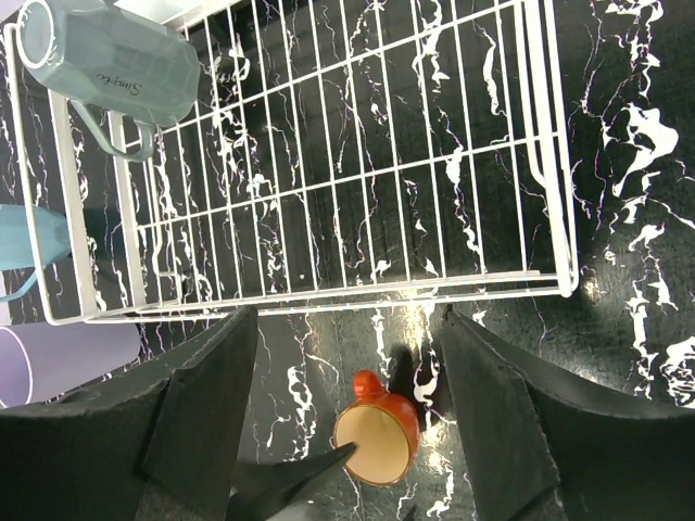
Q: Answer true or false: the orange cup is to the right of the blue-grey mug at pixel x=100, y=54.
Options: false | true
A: true
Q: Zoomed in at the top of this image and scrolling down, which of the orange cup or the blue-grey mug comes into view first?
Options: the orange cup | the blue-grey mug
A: the blue-grey mug
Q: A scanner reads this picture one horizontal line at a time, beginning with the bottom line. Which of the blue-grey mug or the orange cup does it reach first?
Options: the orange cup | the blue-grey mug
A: the orange cup
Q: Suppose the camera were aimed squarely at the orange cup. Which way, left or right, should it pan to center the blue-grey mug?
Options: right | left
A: left
